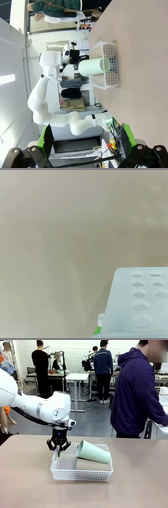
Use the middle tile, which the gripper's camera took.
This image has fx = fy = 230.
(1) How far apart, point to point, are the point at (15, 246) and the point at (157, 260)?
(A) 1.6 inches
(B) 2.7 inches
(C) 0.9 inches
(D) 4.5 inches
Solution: D
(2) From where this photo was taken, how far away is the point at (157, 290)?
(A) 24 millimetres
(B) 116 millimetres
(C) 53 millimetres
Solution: B
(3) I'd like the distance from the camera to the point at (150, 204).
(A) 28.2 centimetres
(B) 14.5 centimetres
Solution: B
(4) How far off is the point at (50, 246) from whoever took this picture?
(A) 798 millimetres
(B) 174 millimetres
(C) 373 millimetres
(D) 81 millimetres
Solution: B
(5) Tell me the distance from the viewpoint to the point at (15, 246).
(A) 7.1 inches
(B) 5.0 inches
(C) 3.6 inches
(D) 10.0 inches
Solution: A
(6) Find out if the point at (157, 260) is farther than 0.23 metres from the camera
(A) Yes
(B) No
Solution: B
